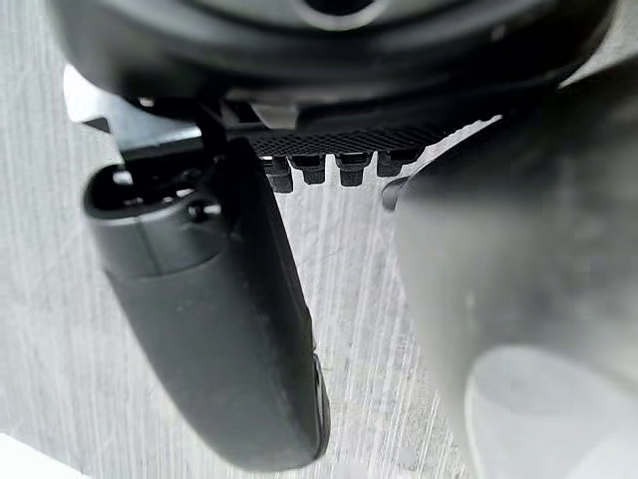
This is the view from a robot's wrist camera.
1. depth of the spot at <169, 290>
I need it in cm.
Its depth is about 5.4 cm.
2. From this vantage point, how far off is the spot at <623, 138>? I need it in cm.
That's 9.6 cm.
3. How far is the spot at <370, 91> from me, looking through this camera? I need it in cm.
The spot at <370, 91> sits about 5.3 cm away.
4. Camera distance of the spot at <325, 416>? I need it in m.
The spot at <325, 416> sits about 0.097 m away.
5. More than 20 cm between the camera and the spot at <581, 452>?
nope
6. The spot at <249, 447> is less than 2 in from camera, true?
nope
